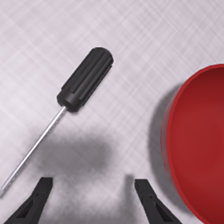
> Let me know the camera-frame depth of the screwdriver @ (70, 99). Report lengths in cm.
13.4
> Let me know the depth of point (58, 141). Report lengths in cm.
14.9
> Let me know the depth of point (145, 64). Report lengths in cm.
19.0
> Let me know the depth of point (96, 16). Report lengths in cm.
17.2
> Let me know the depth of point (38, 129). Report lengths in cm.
14.3
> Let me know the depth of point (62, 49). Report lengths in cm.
15.6
